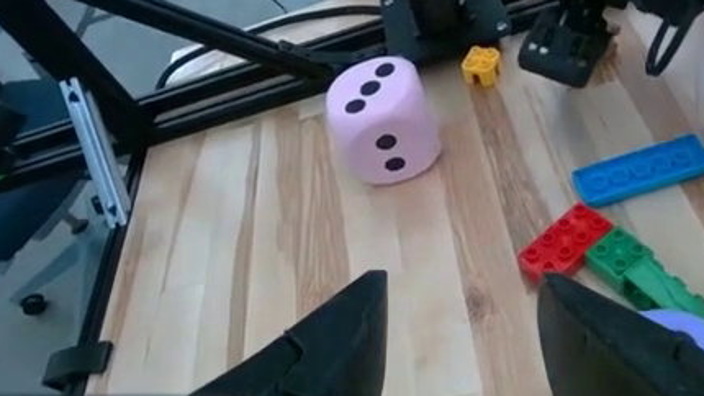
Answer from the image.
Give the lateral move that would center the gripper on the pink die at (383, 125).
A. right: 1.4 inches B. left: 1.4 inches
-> B.
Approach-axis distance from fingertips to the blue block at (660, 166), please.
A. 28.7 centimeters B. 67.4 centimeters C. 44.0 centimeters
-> A.
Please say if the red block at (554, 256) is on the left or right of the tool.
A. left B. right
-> B.
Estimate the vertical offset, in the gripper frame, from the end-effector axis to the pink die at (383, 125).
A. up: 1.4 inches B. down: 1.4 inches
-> B.
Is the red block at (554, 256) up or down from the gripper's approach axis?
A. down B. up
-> A.
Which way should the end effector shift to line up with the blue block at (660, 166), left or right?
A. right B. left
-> A.
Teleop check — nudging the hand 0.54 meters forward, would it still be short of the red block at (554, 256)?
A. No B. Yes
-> A.
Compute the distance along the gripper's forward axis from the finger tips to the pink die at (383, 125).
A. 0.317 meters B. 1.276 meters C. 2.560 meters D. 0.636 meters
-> A.
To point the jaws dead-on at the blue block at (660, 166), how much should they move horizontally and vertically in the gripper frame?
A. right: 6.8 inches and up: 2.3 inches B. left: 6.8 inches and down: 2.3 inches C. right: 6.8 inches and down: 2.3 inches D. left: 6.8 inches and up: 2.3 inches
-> C.
